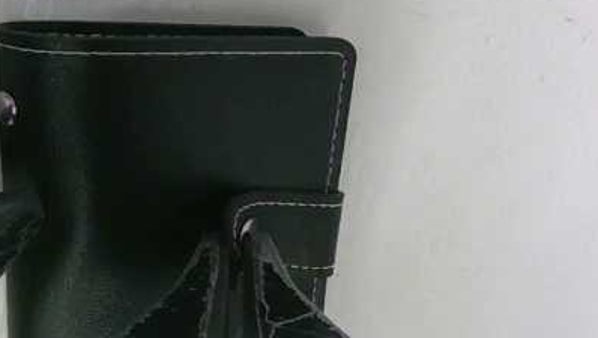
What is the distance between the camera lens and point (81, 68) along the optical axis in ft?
0.414

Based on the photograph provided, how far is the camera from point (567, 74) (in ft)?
0.654

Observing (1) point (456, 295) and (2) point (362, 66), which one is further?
(1) point (456, 295)

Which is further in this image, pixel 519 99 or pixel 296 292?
pixel 519 99

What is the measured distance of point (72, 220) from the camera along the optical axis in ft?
0.454

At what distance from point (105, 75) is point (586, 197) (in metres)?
0.165

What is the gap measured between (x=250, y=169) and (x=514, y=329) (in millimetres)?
129

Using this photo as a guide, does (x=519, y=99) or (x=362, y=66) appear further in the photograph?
(x=519, y=99)

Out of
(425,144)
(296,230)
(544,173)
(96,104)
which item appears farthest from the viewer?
(544,173)

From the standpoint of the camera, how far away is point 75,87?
127 mm

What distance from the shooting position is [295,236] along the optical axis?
6.16 inches

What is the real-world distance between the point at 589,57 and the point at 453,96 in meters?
0.049

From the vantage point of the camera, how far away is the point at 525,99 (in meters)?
0.196

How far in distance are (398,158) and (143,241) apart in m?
0.075

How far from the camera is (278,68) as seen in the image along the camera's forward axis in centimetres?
14.2

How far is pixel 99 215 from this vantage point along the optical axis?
0.460 feet

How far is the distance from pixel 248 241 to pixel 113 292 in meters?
0.037

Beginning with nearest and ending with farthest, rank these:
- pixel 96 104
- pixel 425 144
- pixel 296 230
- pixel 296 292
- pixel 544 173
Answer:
pixel 296 292
pixel 96 104
pixel 296 230
pixel 425 144
pixel 544 173

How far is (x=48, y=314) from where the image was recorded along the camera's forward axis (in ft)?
0.476

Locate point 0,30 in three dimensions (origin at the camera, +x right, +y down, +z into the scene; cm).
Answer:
(-5.9, -2.7, 12.2)

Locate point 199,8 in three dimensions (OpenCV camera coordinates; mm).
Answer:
(-23, -36, 144)

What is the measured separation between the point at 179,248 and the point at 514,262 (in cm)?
11.9

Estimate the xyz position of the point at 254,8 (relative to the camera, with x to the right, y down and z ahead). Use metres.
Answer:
(-0.010, -0.037, 0.150)
